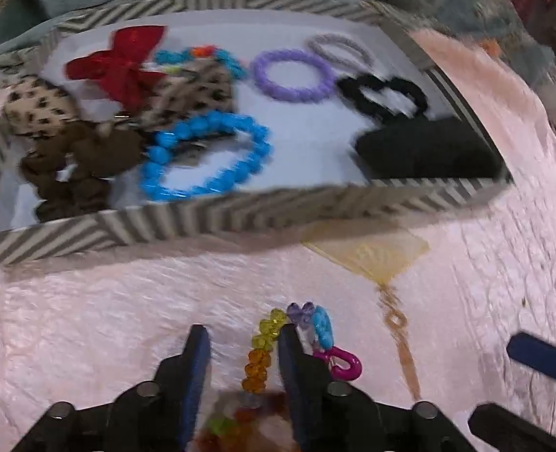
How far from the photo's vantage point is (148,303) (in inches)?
4.56

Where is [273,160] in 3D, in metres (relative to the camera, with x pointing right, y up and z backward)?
(-0.002, 0.037, -0.163)

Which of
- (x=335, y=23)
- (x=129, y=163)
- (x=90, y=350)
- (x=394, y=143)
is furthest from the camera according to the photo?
(x=335, y=23)

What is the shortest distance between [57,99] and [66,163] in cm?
5.0

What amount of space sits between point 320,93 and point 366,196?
101 millimetres

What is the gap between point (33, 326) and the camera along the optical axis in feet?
0.317

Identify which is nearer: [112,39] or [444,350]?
[444,350]

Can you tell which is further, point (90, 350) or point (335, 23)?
point (335, 23)

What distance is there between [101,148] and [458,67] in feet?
1.279

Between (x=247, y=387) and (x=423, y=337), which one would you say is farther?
(x=423, y=337)

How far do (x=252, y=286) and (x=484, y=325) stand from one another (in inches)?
5.57

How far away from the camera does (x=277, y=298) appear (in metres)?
0.129

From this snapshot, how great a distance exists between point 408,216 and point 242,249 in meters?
0.099

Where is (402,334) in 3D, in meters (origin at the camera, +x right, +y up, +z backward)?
(0.063, -0.051, -0.130)

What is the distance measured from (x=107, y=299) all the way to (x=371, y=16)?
13.53 inches

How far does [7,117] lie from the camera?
10.9 centimetres

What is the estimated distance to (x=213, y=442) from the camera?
0.306 ft

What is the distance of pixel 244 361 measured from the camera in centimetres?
11.3

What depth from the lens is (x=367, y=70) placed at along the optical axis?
0.752ft

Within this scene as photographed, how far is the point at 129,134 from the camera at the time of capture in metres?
0.133

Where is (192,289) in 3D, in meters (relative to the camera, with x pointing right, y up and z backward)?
(-0.037, -0.027, -0.123)

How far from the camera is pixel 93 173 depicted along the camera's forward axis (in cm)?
11.7

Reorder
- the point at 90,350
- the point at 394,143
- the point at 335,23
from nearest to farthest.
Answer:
the point at 90,350
the point at 394,143
the point at 335,23
